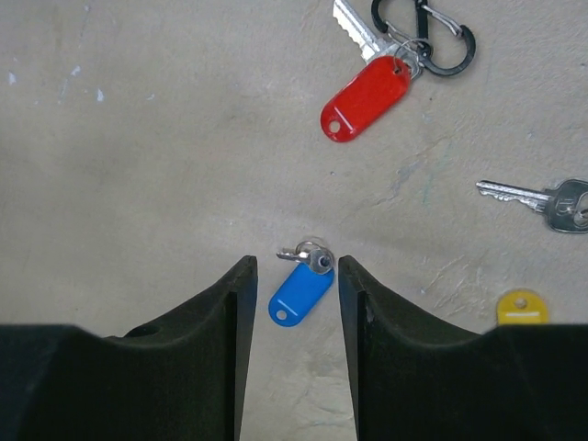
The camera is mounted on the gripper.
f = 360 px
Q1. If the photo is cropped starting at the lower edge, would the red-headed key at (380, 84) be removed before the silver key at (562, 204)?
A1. No

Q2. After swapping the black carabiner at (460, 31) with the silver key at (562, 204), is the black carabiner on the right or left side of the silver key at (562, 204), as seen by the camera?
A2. Right

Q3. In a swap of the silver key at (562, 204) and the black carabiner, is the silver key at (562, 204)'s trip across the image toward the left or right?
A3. Left

